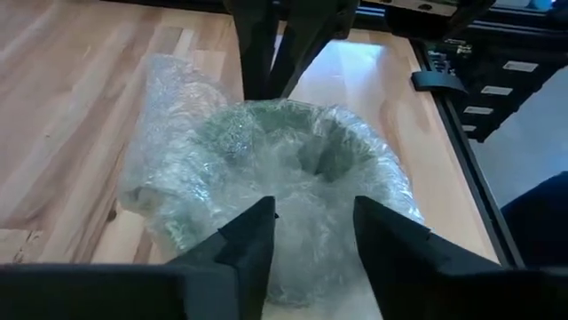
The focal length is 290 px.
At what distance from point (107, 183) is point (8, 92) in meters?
0.14

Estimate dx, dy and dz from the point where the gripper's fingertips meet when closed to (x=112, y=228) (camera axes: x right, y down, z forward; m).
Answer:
(-0.124, 0.024, 0.076)

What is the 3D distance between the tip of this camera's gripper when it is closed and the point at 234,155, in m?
0.05

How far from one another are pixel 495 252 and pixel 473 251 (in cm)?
1.9

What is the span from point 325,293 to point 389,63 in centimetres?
30.0

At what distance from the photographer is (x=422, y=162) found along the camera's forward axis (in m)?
0.25

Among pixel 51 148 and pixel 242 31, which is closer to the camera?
pixel 242 31

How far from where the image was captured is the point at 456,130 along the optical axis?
0.28 metres

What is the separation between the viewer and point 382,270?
3.12 inches

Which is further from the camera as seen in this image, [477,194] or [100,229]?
[477,194]

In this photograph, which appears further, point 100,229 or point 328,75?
point 328,75

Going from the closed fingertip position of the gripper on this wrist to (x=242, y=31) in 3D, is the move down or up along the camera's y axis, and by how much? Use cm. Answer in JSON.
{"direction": "up", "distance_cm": 8.6}

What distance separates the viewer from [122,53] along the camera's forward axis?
28.6 centimetres

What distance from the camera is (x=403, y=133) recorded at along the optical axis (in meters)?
0.27

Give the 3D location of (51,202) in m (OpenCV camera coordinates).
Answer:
(-0.157, 0.027, 0.191)

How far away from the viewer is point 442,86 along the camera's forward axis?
1.027 ft

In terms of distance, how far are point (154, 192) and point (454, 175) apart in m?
0.24

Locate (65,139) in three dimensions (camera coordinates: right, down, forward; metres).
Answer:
(-0.171, -0.018, 0.220)

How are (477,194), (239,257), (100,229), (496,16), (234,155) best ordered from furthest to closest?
(496,16), (477,194), (100,229), (234,155), (239,257)

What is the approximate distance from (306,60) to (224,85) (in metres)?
0.15

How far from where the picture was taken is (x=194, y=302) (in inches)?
1.63

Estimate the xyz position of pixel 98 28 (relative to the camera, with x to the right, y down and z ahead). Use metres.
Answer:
(-0.201, -0.143, 0.303)

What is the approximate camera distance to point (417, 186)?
23.5 cm

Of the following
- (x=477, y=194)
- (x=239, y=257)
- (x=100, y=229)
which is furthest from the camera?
(x=477, y=194)

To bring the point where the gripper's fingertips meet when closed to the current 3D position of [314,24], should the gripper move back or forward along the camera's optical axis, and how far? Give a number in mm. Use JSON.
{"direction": "forward", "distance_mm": 30}

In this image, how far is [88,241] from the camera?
179 millimetres

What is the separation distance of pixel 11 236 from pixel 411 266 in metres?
0.23
